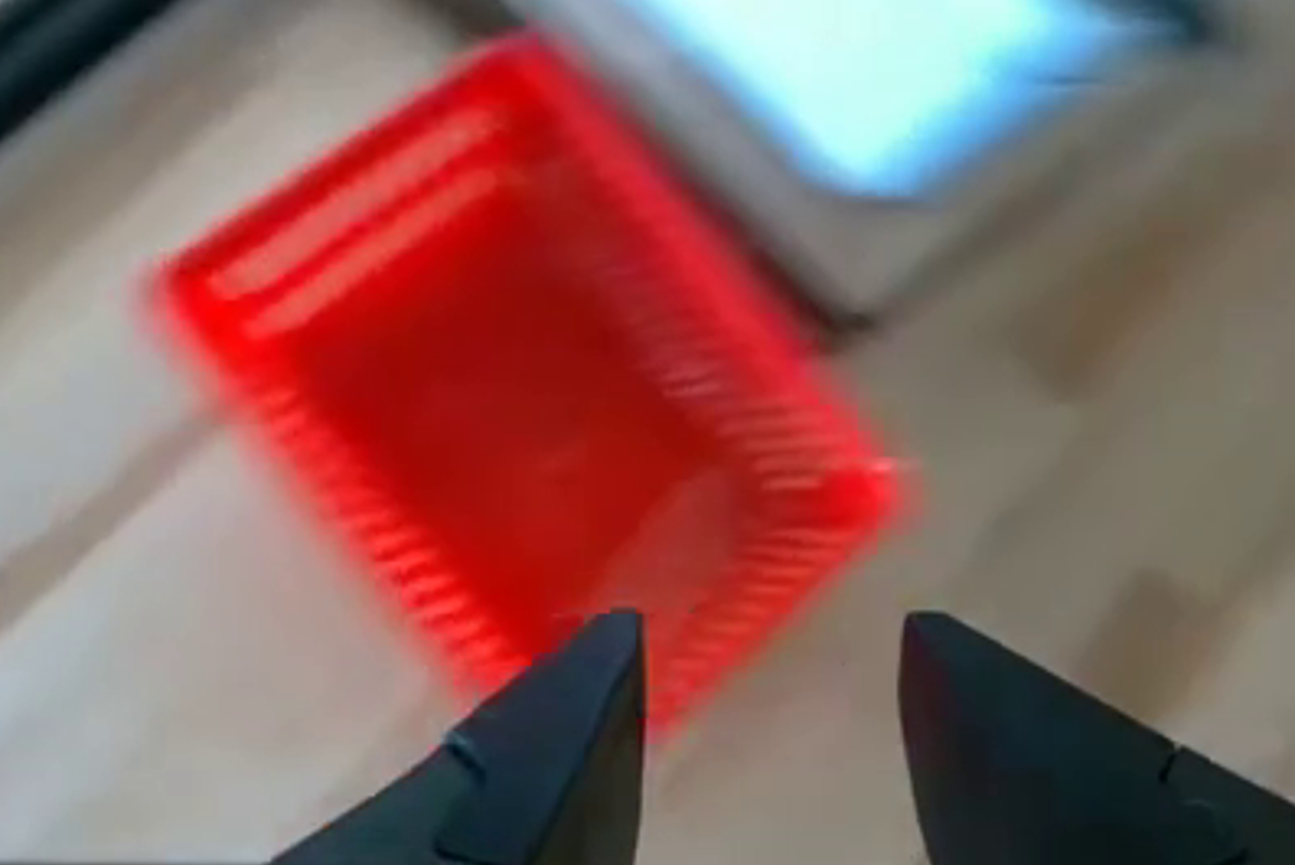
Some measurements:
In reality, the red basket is fifteen centimetres wide.
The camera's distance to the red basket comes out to thirty centimetres.
